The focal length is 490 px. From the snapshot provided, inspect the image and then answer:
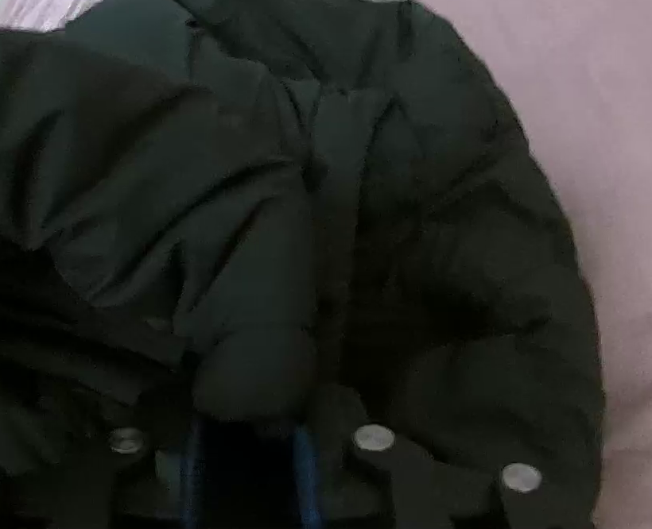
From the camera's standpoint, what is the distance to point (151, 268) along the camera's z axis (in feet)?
0.30

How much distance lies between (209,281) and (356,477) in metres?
0.05

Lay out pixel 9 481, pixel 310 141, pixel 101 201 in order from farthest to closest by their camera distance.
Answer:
pixel 310 141
pixel 101 201
pixel 9 481

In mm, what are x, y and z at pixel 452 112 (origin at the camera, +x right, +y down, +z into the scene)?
(38, -43, 132)

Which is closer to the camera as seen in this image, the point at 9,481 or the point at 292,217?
the point at 9,481

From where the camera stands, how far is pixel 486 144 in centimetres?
13.4

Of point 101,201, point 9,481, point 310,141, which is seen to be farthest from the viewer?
point 310,141

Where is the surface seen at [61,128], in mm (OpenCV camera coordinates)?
(-49, -25, 77)

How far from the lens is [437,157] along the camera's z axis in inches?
5.18

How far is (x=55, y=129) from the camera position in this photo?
77mm

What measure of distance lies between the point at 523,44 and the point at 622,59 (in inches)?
2.14

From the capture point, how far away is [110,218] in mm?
87

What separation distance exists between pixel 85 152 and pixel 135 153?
10 millimetres

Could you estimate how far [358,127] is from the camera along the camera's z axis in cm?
12.6

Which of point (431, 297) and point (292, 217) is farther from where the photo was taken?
point (431, 297)

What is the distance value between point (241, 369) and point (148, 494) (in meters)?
0.03

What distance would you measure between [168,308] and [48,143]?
4.2cm

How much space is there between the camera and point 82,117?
79mm

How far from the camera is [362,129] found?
0.13 metres

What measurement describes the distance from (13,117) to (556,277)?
0.14 metres

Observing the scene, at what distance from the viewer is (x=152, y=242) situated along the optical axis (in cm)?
9.1

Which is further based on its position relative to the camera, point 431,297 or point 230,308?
point 431,297

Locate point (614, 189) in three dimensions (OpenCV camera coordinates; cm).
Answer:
(11.4, -2.6, 16.4)
